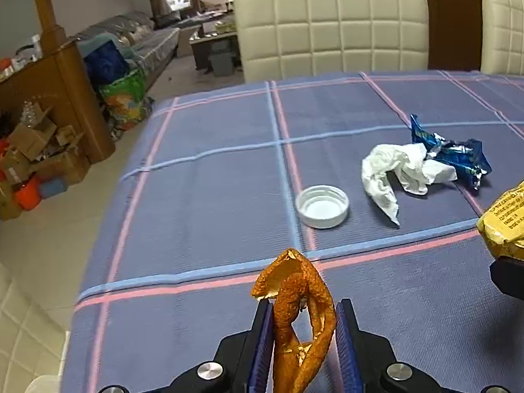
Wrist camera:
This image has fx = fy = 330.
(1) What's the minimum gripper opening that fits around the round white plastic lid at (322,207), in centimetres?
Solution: 4.2
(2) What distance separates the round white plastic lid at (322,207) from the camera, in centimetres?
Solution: 24.9
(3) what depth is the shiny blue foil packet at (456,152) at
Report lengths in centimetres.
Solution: 26.6
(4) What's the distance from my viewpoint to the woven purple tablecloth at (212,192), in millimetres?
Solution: 283
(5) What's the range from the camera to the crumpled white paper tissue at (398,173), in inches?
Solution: 10.2
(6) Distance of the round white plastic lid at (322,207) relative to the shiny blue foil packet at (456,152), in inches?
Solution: 5.4
